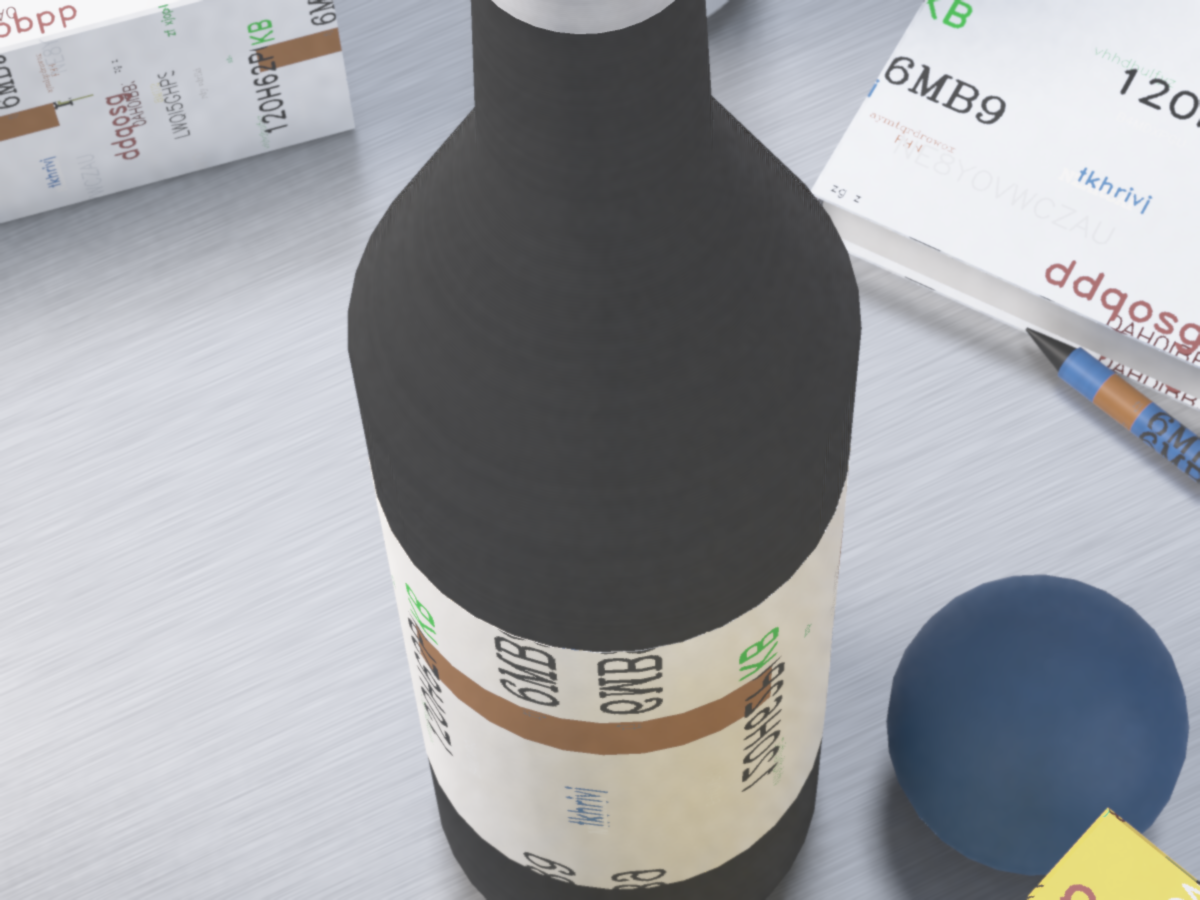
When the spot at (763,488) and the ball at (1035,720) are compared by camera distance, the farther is the ball at (1035,720).
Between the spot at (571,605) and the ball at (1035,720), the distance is 5.5 in.
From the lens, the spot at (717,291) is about 17.6 in away.
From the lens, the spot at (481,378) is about 18.0 in away.
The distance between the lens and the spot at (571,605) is 19.2 in.
